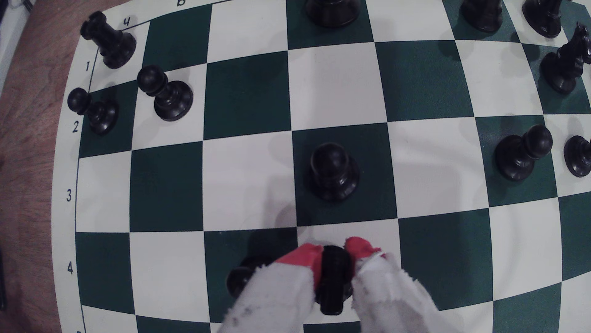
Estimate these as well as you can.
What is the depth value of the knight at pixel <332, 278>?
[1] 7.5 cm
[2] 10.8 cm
2
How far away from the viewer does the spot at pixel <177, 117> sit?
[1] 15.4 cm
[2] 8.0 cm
1
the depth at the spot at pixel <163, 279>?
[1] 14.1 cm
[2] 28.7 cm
1
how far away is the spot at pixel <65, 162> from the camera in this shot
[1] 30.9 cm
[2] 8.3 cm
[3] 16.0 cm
3
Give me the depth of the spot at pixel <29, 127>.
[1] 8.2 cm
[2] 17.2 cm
2
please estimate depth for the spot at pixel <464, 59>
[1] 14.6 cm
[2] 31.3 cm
1
